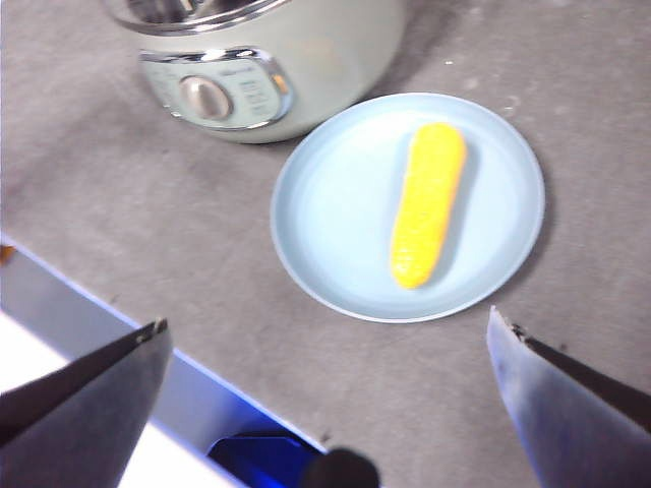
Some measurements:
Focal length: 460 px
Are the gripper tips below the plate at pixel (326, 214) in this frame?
Yes
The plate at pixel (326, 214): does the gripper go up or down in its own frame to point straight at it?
Down
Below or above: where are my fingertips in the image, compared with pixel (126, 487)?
Above
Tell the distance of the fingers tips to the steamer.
25.1cm
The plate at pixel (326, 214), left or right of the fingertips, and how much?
Left by 0.6cm
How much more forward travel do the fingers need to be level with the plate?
24.2cm
